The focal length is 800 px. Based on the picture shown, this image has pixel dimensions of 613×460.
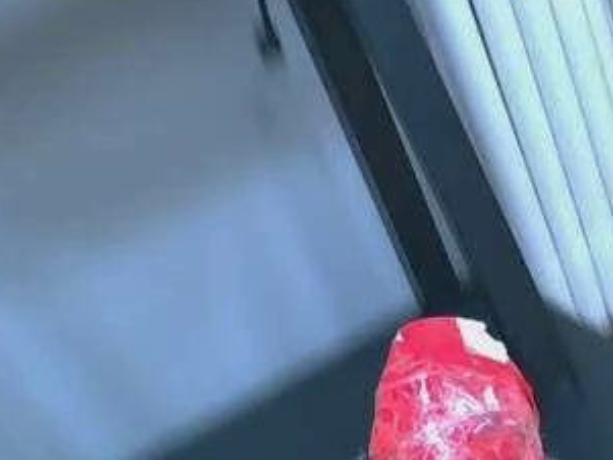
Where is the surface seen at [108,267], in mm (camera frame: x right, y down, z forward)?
(-197, 40, 842)

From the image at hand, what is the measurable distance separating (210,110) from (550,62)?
0.337 m

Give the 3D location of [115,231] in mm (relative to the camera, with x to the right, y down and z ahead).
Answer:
(-189, 3, 836)

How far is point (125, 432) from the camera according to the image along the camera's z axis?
87.8 cm

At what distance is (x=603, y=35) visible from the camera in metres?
0.738

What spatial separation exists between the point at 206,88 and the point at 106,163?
0.401 feet

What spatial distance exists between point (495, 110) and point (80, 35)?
0.392 m

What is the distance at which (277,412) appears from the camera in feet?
2.613

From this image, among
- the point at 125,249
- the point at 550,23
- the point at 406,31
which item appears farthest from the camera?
the point at 125,249

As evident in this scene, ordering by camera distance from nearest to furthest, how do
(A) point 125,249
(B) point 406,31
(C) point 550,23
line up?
(B) point 406,31 → (C) point 550,23 → (A) point 125,249

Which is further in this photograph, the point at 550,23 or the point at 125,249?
the point at 125,249

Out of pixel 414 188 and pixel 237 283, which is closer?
pixel 414 188

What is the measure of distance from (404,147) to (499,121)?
0.093 m

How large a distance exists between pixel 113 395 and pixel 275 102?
1.162ft

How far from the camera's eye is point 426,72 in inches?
22.99

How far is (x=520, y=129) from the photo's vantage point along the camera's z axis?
29.18 inches

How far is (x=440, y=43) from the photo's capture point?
0.731 meters

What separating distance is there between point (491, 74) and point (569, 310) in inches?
9.88

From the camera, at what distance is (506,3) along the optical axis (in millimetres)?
710

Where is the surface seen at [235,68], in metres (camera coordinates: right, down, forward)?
(-0.068, -0.160, 0.827)

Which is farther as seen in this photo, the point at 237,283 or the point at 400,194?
the point at 237,283

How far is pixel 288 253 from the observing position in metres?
0.880

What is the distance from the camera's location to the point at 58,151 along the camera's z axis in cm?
80.9
